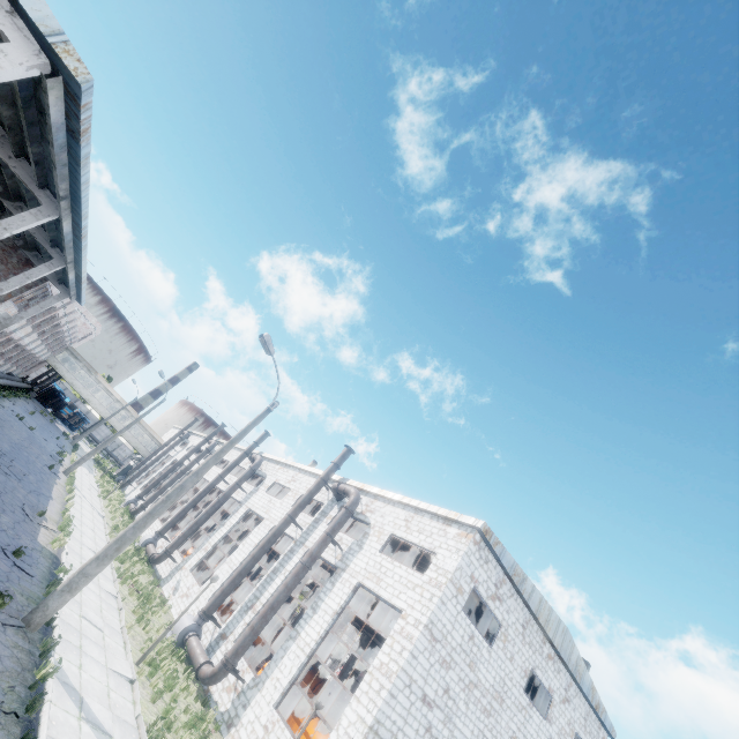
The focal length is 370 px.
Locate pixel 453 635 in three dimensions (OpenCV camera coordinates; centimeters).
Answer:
(318, 1011, 1404)

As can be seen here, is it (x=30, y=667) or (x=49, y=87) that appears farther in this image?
(x=30, y=667)

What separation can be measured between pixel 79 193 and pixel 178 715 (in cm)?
1672

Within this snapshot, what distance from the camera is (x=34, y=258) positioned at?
21.6 meters

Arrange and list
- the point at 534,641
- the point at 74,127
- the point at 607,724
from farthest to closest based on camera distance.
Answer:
the point at 607,724, the point at 534,641, the point at 74,127

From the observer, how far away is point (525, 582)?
16.7 metres

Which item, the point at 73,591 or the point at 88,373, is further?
the point at 88,373

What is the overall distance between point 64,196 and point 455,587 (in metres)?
18.6

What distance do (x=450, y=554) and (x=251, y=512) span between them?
17.9 m

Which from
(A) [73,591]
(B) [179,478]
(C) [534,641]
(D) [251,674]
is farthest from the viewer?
(B) [179,478]

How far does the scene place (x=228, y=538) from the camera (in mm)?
26500

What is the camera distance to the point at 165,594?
2350 cm

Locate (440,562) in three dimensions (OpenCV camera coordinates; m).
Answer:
(2.86, 7.78, 14.87)

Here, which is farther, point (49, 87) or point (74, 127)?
point (74, 127)

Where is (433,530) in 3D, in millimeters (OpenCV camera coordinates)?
(2840, 7138, 16375)

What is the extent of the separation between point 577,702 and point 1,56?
104ft

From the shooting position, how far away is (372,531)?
60.1 feet

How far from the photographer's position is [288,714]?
15.8 m

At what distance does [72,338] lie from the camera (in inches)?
1869

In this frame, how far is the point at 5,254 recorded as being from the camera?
21.4 meters

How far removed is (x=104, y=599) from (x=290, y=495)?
11.5 metres

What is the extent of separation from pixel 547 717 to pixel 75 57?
28.6 metres

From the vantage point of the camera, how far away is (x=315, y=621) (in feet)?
51.6
